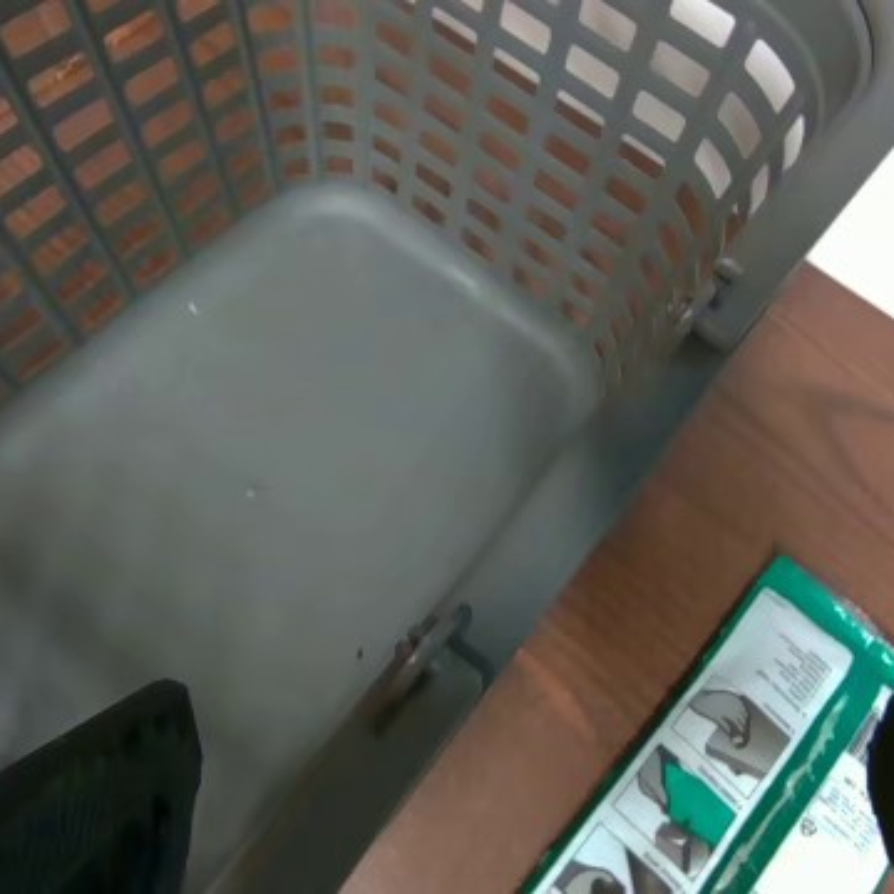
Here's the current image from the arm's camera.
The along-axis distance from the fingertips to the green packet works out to 203 mm.
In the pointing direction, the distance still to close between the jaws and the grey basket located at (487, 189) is 382 mm.
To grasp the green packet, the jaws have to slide right.
